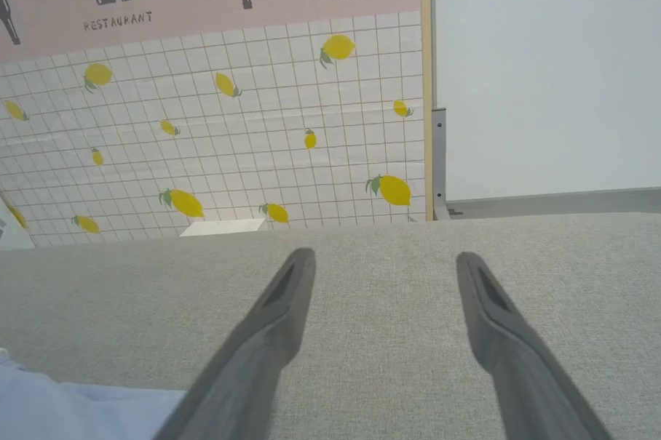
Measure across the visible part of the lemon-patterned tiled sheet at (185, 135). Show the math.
Actual span ≈ 46.0 cm
Edge pixels: (179, 37), (191, 222)
Apparent span = √((191 − 179)² + (222 − 37)²) = 185 px
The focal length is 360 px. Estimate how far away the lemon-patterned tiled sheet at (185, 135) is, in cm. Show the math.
Distance = focal length × actual span ÷ apparent span = 360 × 46.0 ÷ 185 = 89.5 cm
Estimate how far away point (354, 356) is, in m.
0.26
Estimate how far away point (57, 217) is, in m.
1.01
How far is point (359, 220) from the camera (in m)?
0.94
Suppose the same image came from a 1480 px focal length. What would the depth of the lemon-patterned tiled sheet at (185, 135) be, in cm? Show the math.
Distance = focal length × actual span ÷ apparent span = 1480 × 46.0 ÷ 185 = 368.0 cm
